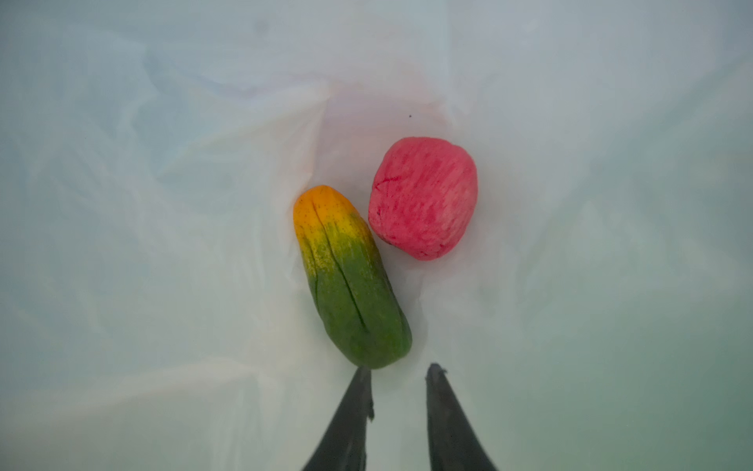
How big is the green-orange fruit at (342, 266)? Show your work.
Physical size ≈ 12.1 cm
Opposite edges: (310, 189), (383, 366)
Apparent size = √((383 − 310)² + (366 − 189)²) = 191 px
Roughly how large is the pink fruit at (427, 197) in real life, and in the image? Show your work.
Physical size ≈ 6.4 cm
Opposite edges: (376, 174), (471, 217)
Apparent size = √((471 − 376)² + (217 − 174)²) = 104 px
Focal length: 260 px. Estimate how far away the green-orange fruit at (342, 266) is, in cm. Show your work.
Distance from the camera = focal length × physical size ÷ apparent size = 260 × 12.1 ÷ 191 = 16.5 cm
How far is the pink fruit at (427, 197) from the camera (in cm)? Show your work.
Distance from the camera = focal length × physical size ÷ apparent size = 260 × 6.4 ÷ 104 = 16.0 cm
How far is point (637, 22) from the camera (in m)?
0.22
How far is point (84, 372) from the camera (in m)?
0.24
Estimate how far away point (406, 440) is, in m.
0.16
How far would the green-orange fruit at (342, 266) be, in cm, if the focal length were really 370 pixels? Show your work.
Distance from the camera = focal length × physical size ÷ apparent size = 370 × 12.1 ÷ 191 = 23.4 cm
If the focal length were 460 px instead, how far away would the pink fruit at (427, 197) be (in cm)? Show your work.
Distance from the camera = focal length × physical size ÷ apparent size = 460 × 6.4 ÷ 104 = 28.3 cm
